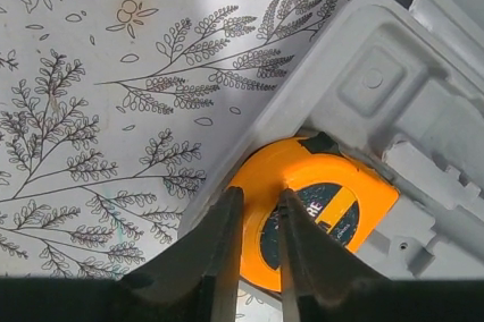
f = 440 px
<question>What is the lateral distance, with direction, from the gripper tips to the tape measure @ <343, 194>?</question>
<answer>Estimate: 31 mm right.</answer>
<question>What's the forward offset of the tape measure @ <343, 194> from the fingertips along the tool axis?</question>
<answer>Roughly 7 mm.</answer>
